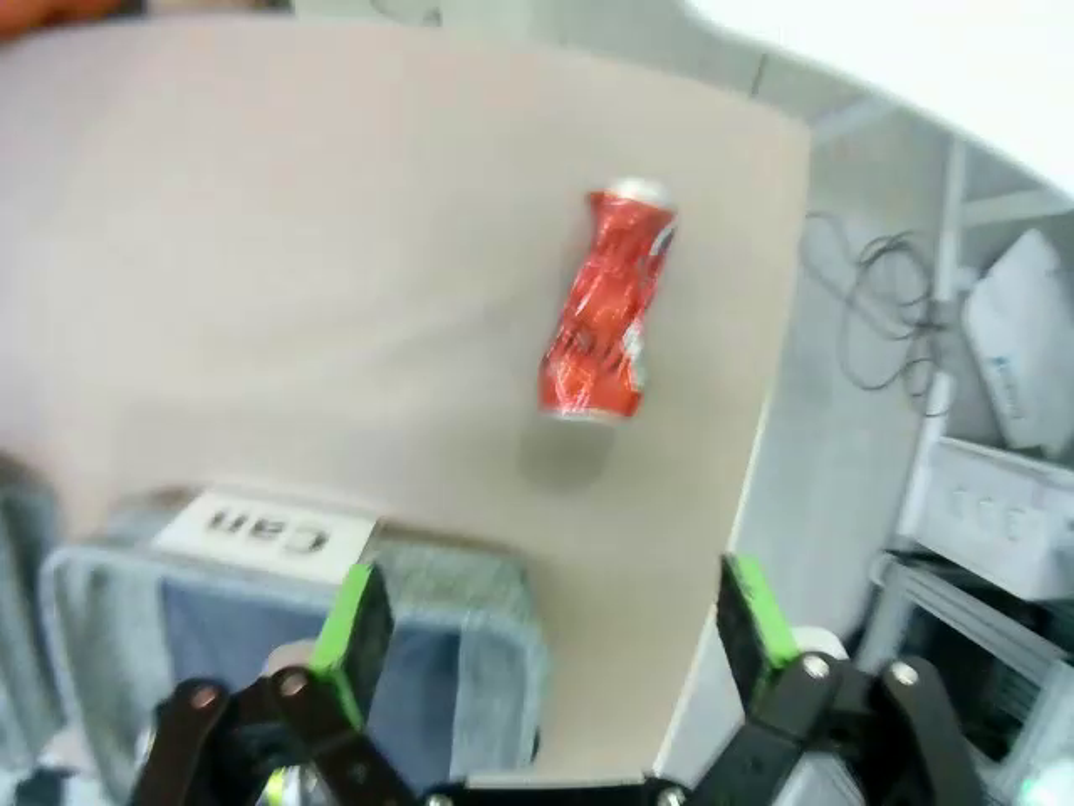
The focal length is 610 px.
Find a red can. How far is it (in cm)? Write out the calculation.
Position in the image: (591, 368)
Edge pixels: (583, 419), (631, 179)
Size in pixels = sqrt((631 - 583)^2 + (419 - 179)^2) = 245 px
Physical size: about 12.5 cm
Distance = focal length * physical size / size in pixels = 610 * 12.5 / 245 = 31.1 cm
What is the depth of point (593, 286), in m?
0.304
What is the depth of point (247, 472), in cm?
33.7
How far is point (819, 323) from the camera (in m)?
1.251
